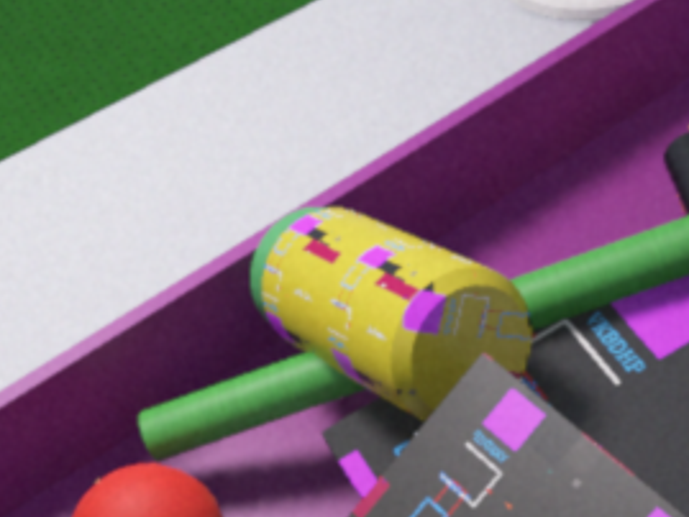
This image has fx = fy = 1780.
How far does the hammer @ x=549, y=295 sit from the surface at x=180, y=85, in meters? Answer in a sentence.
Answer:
A string stretched from the surface at x=180, y=85 to the hammer @ x=549, y=295 would measure 0.329 meters.
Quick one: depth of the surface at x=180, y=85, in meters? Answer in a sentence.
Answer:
The camera's distance to the surface at x=180, y=85 comes out to 1.032 meters.
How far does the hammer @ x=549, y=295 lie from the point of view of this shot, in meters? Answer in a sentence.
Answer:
Looking through the camera, the hammer @ x=549, y=295 is about 0.786 meters away.
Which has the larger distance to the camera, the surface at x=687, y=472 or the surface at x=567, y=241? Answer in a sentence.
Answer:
Of the pair the surface at x=687, y=472 and the surface at x=567, y=241, the one farther out is the surface at x=567, y=241.
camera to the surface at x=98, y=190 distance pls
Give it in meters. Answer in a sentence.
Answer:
The z-distance from the camera to the surface at x=98, y=190 is 0.984 meters.
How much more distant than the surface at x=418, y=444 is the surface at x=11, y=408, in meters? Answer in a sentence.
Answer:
Taking the surface at x=418, y=444 as the reference, the surface at x=11, y=408 is farther away by 0.110 meters.
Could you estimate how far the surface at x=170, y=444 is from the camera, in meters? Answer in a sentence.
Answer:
The distance between the lens and the surface at x=170, y=444 is 0.810 meters.
